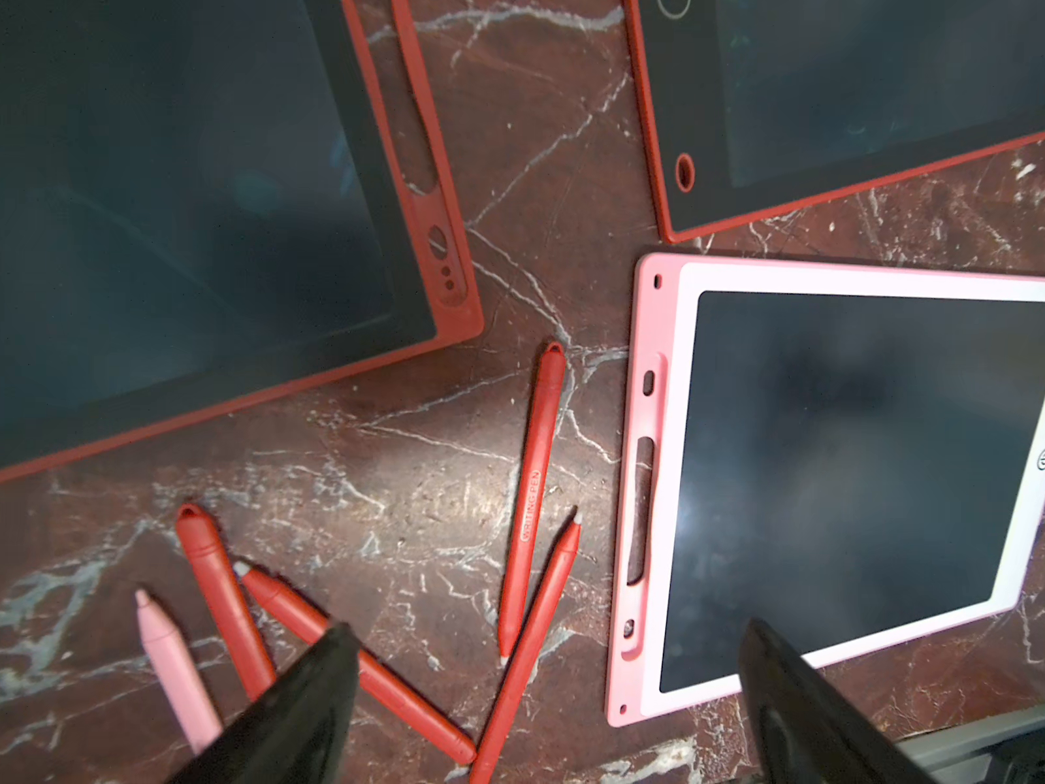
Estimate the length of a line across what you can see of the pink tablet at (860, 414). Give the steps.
True size ≈ 19.1 cm
Edge pixels: (844, 659), (871, 267)
Size in pixels = √((871 − 844)² + (659 − 267)²) = 393 px
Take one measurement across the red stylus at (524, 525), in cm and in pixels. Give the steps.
True size ≈ 11.5 cm
Edge pixels: (502, 660), (555, 342)
Size in pixels = √((555 − 502)² + (660 − 342)²) = 322 px
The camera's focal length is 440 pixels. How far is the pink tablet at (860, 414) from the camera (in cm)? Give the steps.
Distance from the camera = focal length × true size ÷ size in pixels = 440 × 19.1 ÷ 393 = 21.4 cm
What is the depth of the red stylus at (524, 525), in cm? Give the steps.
Distance from the camera = focal length × true size ÷ size in pixels = 440 × 11.5 ÷ 322 = 15.7 cm
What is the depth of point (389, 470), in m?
0.143
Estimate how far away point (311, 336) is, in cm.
12.6
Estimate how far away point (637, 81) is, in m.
0.140
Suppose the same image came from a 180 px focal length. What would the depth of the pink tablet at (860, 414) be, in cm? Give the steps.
Distance from the camera = focal length × true size ÷ size in pixels = 180 × 19.1 ÷ 393 = 8.7 cm
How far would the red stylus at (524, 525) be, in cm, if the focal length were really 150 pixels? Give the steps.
Distance from the camera = focal length × true size ÷ size in pixels = 150 × 11.5 ÷ 322 = 5.4 cm
